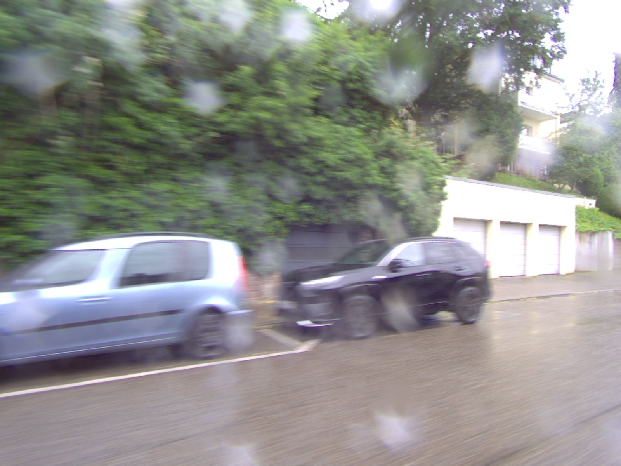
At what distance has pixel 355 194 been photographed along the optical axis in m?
11.0

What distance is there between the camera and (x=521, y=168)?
3407cm

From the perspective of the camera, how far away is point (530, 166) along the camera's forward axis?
34381mm

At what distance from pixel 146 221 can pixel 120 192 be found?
80cm

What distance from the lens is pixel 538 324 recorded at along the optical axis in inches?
301

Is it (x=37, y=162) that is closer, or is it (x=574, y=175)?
(x=37, y=162)

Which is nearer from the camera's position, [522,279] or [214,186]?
[214,186]

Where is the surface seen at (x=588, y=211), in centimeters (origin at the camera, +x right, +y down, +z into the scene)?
(1742, -131, 2421)

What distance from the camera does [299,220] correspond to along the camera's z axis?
10641 mm

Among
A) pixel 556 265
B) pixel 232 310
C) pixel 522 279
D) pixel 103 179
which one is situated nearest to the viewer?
pixel 232 310

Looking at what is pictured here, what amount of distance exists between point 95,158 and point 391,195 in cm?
790

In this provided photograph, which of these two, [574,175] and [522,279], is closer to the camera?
[522,279]

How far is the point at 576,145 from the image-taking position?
2566cm

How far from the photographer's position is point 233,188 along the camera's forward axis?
9.72 meters

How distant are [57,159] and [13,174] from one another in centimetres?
78

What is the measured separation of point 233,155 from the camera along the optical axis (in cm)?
941

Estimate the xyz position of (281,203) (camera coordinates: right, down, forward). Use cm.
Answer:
(-77, -75, 1017)

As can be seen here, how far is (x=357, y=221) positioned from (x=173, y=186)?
5.22 m

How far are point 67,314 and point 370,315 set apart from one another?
4202mm

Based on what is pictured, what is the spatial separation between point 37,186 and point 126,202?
63.7 inches

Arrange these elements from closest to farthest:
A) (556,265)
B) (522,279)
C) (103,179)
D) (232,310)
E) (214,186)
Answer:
(232,310)
(103,179)
(214,186)
(522,279)
(556,265)

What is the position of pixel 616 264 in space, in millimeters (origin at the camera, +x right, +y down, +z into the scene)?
(16844, 1663, 21318)

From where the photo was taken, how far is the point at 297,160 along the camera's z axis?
10.0 metres
